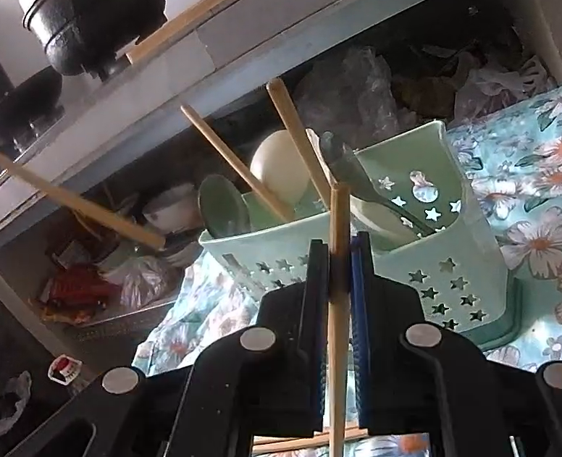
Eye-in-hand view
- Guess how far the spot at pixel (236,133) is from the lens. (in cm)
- The depth is 100.5 cm.
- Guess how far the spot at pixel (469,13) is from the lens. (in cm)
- The depth is 64.9 cm.
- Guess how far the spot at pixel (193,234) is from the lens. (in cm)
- The depth is 81.9 cm.
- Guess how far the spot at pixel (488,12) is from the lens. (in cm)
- The depth is 61.9 cm.
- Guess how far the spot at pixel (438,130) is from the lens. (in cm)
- The depth is 24.1 cm.
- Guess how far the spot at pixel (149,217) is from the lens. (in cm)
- The depth is 99.6 cm.
